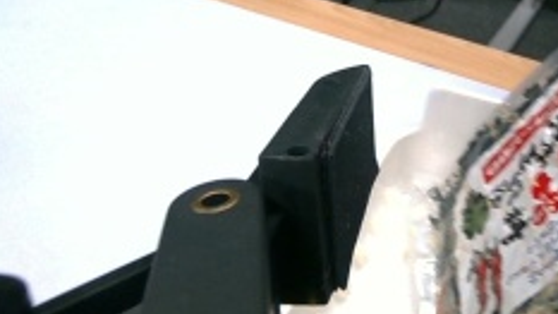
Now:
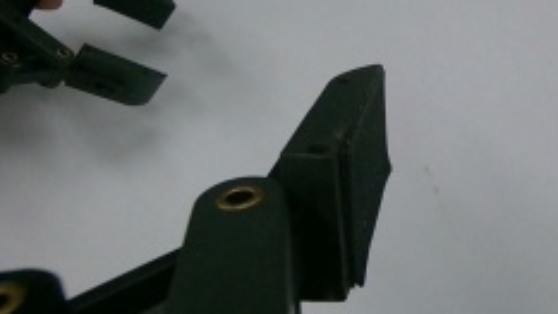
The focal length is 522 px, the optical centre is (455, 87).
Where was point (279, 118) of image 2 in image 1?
out of view
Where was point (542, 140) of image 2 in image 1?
hidden
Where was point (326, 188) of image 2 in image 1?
on the gripper
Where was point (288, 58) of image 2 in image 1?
out of view
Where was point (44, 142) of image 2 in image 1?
out of view
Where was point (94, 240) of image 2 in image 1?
out of view
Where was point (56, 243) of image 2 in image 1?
out of view
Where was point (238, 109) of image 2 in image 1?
out of view
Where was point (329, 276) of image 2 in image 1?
on the gripper
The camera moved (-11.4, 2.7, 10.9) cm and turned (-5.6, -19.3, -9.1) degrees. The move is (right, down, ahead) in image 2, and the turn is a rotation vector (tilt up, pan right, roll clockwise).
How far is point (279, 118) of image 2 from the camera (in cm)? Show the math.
In image 1: out of view, so can't triangulate
Depth ≈ 29.5 cm
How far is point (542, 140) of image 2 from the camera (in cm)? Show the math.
In image 1: hidden, so can't triangulate
Depth ≈ 28.2 cm
